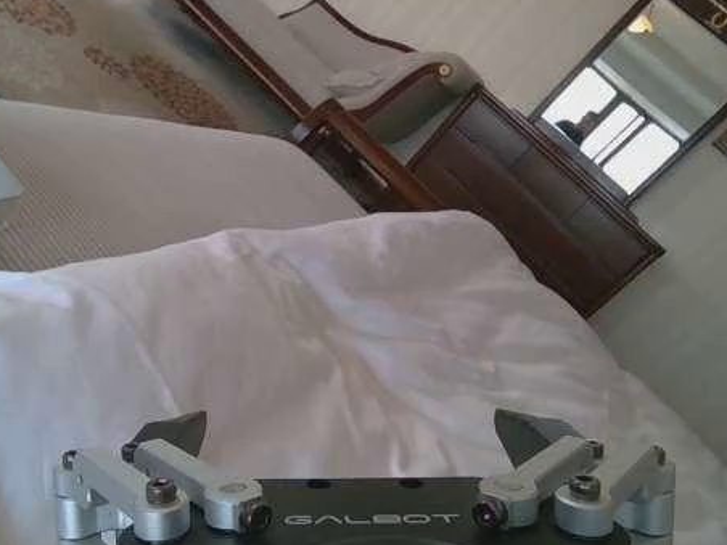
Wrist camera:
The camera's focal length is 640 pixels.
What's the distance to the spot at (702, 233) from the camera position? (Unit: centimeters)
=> Around 318.2 cm.
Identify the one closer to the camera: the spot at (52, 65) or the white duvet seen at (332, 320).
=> The white duvet seen at (332, 320).
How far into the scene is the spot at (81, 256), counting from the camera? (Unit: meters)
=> Around 0.703 m.
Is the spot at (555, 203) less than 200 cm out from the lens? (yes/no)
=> No.
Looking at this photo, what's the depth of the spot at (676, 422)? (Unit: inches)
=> Around 56.3 in.
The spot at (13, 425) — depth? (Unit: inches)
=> Around 10.9 in.
